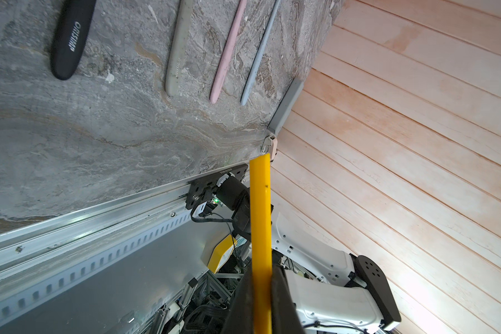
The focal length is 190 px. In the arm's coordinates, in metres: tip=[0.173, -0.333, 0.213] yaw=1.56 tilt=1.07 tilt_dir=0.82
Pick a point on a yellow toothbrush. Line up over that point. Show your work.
Yellow toothbrush: at (260, 216)
Where the gripper would land: (64, 101)
Error right in the image ≈ 0.019 m
Error up in the image ≈ 0.022 m (measured in the arm's xy plane; from this camera angle, the point appears below the landing spot)
Image right, in the arm's axes = (cos(yaw), sin(yaw)) = (cos(1.56), sin(1.56)) = (0.011, 1.000)
Image up, in the arm's axes = (-sin(yaw), cos(yaw)) = (-1.000, 0.011)
Move = error right * image right + error up * image up = 0.019 * (0.011, 1.000) + 0.022 * (-1.000, 0.011) = (-0.022, 0.019) m
Target = tip + move = (0.173, -0.333) + (-0.022, 0.019) = (0.151, -0.314) m
Distance to move = sqrt((-0.022)^2 + 0.019^2) = 0.029 m
Lined up to begin with (within 0.02 m)? 0.029 >= 0.02, so no
